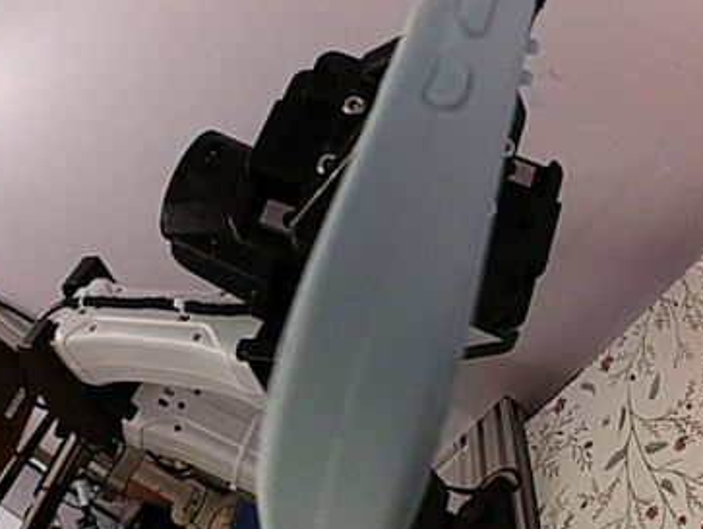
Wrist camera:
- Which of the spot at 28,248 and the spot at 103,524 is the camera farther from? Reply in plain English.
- It's the spot at 103,524.
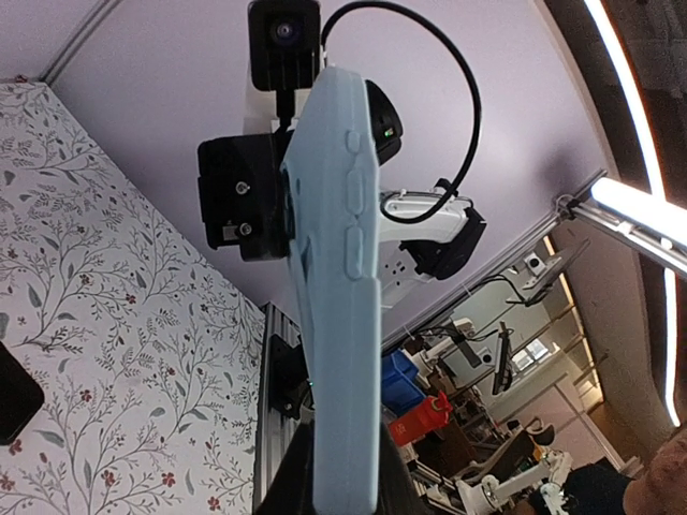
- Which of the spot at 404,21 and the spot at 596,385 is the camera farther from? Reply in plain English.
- It's the spot at 596,385.
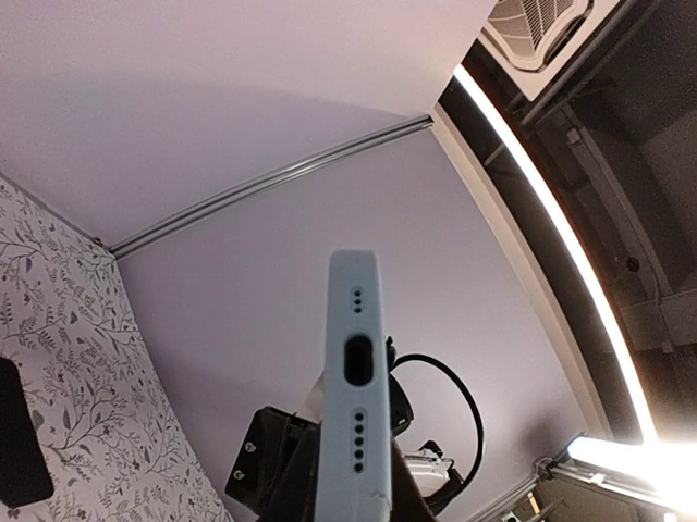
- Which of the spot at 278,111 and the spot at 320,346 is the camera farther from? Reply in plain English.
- It's the spot at 320,346.
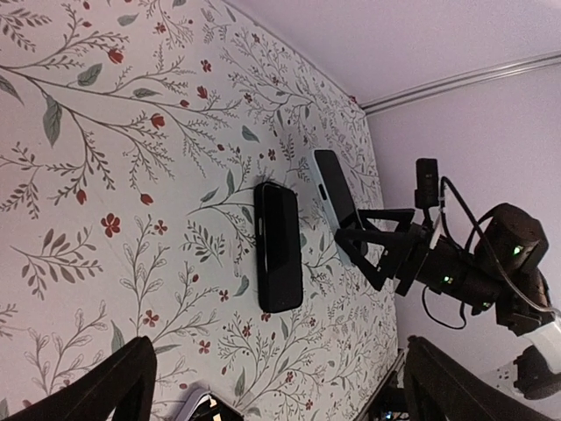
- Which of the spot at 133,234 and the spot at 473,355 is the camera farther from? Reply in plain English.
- It's the spot at 473,355.
